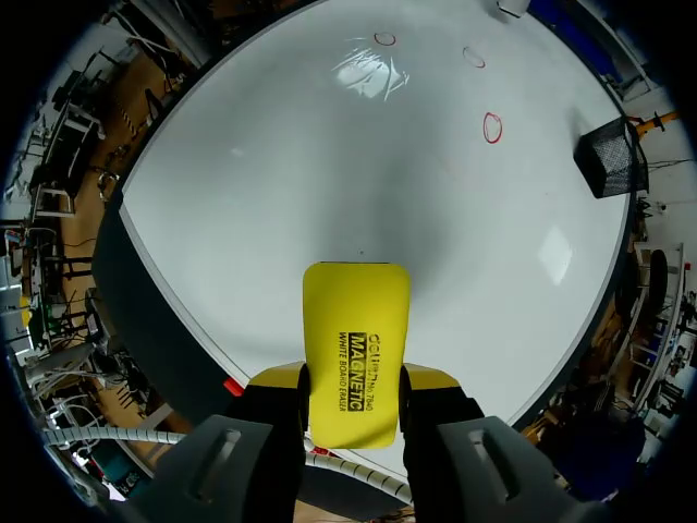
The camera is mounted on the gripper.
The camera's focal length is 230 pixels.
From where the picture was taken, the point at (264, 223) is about 179 millimeters away.
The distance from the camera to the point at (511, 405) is 183 millimeters.
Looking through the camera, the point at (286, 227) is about 178 millimeters away.
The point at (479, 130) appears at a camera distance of 167 millimeters.
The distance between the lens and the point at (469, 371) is 181 millimeters.
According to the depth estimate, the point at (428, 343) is 181 millimeters from the camera.
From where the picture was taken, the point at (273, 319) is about 183 millimeters away.
